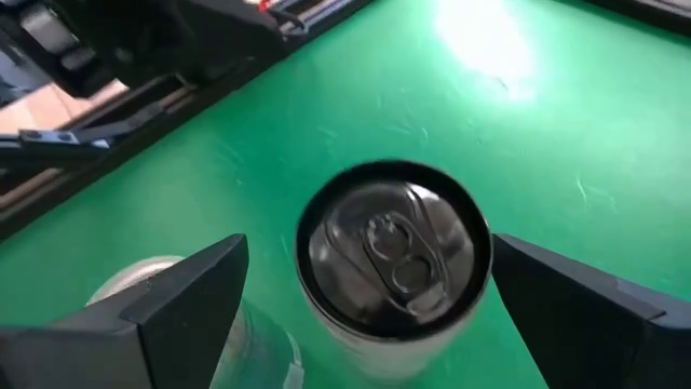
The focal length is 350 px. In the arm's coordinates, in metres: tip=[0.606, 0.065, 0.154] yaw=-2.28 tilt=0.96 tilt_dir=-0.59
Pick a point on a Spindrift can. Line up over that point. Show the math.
Spindrift can: pixel (394, 242)
Where the gripper would land: (378, 254)
Offset right in the picture ≈ 0.005 m
Offset up in the picture ≈ -0.003 m
Picture right, in the arm's axes = (cos(yaw), sin(yaw)) = (cos(-2.28), sin(-2.28)) = (-0.651, -0.759)
Picture up, in the arm's axes = (-sin(yaw), cos(yaw)) = (0.759, -0.651)
Move = offset right * picture right + offset up * picture up = 0.005 * (-0.651, -0.759) + (-0.003) * (0.759, -0.651) = (-0.006, -0.002) m
Target = tip + move = (0.606, 0.065) + (-0.006, -0.002) = (0.600, 0.063) m
Length of the move = sqrt((-0.006)^2 + (-0.002)^2) = 0.006 m
Lined up already (within 0.02 m)? 0.006 < 0.02, so yes
